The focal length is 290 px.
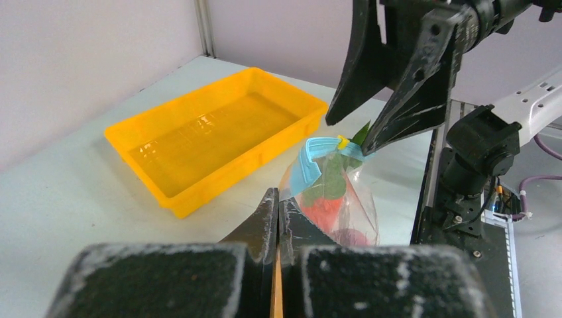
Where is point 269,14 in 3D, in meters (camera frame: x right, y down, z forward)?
(-0.037, -0.400, 0.782)

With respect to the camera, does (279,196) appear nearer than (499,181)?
Yes

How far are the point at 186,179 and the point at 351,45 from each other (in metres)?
0.38

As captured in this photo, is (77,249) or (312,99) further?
(312,99)

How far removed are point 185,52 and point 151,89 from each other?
0.597 feet

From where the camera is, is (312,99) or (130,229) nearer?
(130,229)

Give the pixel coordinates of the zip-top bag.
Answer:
(351, 192)

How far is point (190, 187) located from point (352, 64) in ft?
0.95

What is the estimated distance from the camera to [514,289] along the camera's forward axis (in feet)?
1.23

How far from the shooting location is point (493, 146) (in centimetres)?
38.8

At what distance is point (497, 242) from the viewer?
0.42 meters

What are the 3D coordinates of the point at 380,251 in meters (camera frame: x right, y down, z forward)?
(0.012, 0.011, 0.034)

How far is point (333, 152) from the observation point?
0.775 ft

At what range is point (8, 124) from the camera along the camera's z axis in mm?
529

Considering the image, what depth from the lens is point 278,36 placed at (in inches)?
31.99

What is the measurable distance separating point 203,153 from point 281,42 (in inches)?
17.27

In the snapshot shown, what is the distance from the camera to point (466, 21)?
192 mm

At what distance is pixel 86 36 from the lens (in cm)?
60.0
